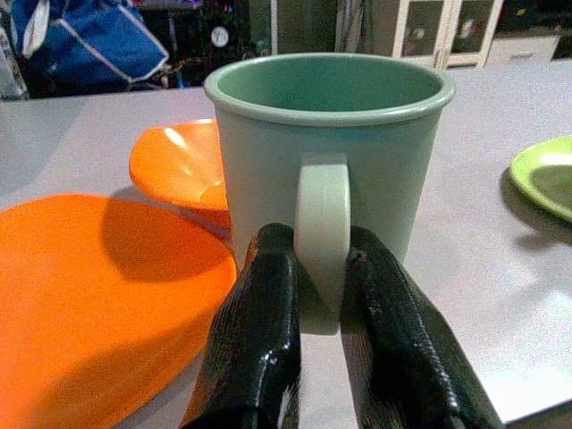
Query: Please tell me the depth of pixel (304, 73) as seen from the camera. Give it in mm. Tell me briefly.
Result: In camera coordinates, pixel (304, 73) has a depth of 163 mm.
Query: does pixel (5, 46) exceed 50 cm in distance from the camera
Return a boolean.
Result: true
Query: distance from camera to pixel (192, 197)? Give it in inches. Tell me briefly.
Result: The camera is separated from pixel (192, 197) by 12.4 in.
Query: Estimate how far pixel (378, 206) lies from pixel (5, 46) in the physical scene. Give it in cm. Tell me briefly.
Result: Going straight from pixel (5, 46) to pixel (378, 206) covers 83.2 cm.
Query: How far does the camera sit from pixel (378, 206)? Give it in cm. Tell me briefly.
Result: Relative to the camera, pixel (378, 206) sits at a depth of 11.1 cm.
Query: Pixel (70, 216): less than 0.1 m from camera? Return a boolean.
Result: false
